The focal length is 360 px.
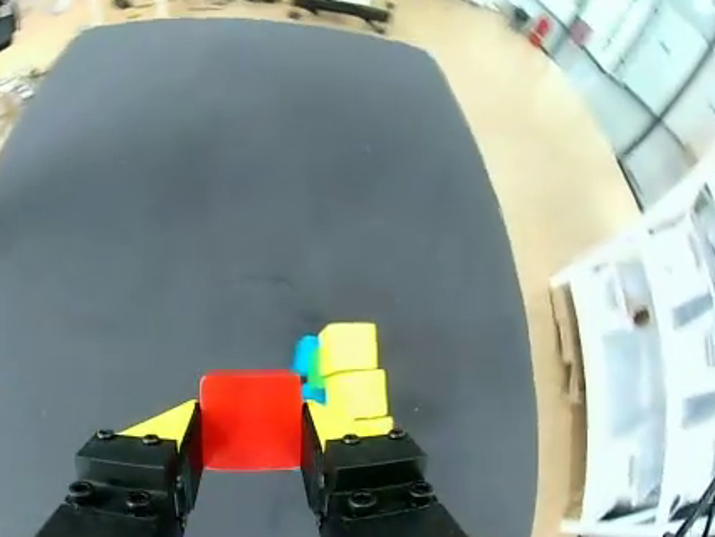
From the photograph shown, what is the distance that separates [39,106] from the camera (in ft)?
1.01

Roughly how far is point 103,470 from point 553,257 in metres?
1.83

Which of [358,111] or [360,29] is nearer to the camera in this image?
[358,111]

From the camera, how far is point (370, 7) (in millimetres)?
1782

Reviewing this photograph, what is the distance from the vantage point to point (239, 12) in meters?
1.73

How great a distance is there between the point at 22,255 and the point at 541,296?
1672mm

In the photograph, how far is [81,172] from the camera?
0.29 m

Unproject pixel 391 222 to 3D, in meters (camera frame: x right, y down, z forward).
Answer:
(0.038, -0.050, 0.386)

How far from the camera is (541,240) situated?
1573 mm

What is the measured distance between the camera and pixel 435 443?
30.3 centimetres

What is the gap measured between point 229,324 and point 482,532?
1.114ft

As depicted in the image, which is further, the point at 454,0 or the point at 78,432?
the point at 454,0

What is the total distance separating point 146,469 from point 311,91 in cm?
47.9

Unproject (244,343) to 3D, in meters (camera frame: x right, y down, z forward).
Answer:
(-0.094, 0.064, 0.285)

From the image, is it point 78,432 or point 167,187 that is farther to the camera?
point 167,187

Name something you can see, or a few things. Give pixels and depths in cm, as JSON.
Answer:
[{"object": "yellow cubes", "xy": [351, 380], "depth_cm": 21.5}]

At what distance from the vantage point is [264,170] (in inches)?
14.30

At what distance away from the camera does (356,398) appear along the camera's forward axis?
0.21m
